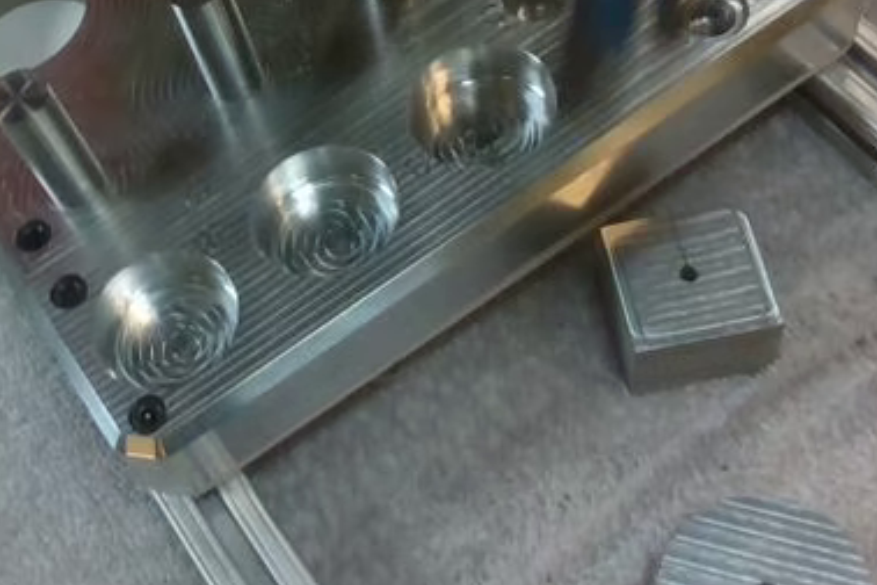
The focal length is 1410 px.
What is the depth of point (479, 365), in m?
0.41
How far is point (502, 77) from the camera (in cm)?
39.0
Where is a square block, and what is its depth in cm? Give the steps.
Position in the image: (690, 295)
Opposite edges: (679, 219), (707, 377)
Apparent span = √((707 - 679)² + (377 - 219)²) = 160 px
True span ≈ 4.4 cm
Distance = focal length · true span / apparent span = 1410 · 4.4 / 160 = 38.8 cm
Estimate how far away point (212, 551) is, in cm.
37.9
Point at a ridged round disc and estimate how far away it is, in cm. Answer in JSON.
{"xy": [773, 572], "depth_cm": 34.2}
